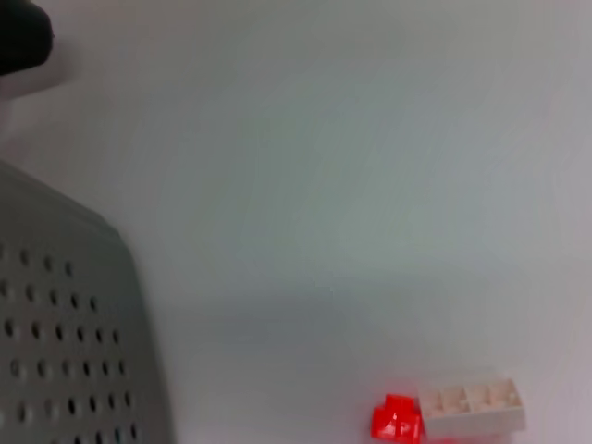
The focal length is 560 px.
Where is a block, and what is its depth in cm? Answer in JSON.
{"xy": [449, 415], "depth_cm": 17.9}
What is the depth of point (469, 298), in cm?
19.9
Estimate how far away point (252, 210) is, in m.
0.223
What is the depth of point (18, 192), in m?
0.161
